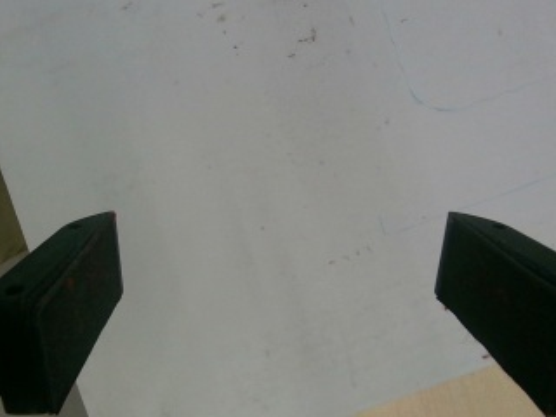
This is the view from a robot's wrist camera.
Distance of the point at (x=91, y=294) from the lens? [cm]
7.8 cm.
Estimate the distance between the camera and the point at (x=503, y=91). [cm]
30.0 cm.
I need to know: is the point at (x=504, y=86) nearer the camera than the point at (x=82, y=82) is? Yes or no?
No.
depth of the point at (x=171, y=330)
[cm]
27.0 cm.
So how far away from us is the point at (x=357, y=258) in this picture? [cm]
28.7 cm.
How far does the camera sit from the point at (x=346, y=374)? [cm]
28.8 cm.
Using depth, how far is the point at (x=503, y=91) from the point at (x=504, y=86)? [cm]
0.4 cm.
